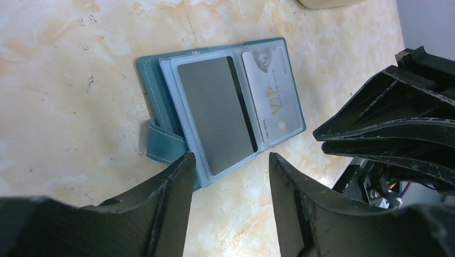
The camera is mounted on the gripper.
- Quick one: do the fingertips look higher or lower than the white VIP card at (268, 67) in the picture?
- The fingertips are lower in the picture.
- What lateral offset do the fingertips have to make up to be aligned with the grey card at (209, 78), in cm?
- Probably 1.7 cm to the left.
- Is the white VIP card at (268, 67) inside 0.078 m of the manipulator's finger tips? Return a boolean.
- false
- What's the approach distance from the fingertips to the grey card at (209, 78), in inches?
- That'd be 2.4 in.
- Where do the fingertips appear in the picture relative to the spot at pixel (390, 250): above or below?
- In the picture, the fingertips are above the spot at pixel (390, 250).
